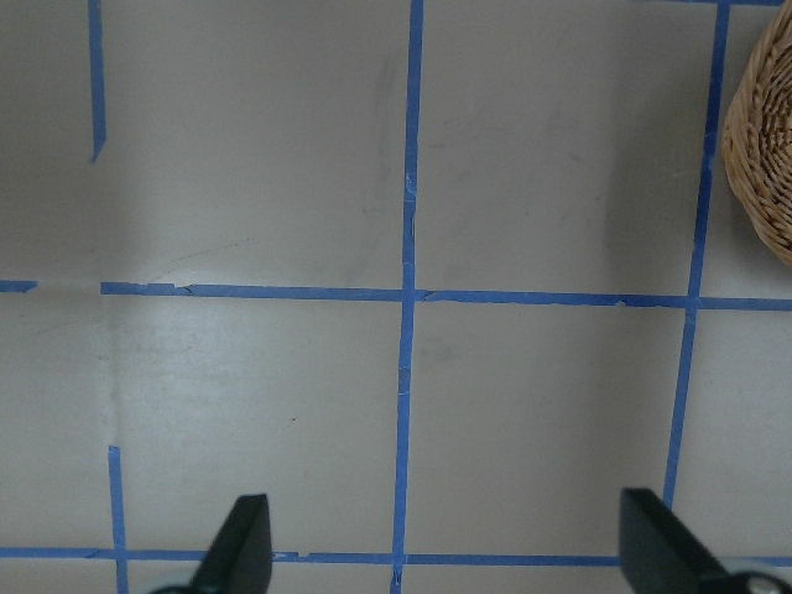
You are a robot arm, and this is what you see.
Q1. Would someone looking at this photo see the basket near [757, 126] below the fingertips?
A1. No.

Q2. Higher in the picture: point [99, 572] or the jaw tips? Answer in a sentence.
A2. In the picture, the jaw tips appear higher than point [99, 572].

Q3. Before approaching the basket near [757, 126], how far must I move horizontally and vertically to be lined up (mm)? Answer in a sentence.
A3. To aim the arm at the basket, jog it 225 millimetres to the right and 148 millimetres up.

